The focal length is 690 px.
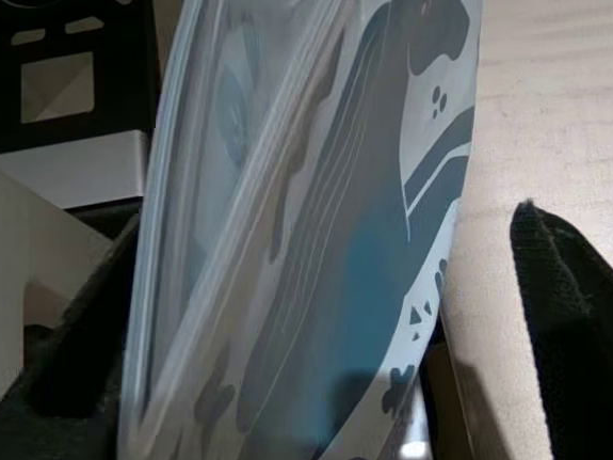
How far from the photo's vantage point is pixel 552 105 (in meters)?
0.30

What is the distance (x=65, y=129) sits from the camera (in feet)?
1.66

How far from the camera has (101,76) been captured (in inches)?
20.44

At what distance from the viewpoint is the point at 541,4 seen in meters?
0.32

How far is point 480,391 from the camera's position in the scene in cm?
27.5

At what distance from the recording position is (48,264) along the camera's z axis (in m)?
0.30

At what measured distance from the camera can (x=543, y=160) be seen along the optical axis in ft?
0.96

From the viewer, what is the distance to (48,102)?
1.720 feet

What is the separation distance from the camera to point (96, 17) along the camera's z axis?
53.7cm
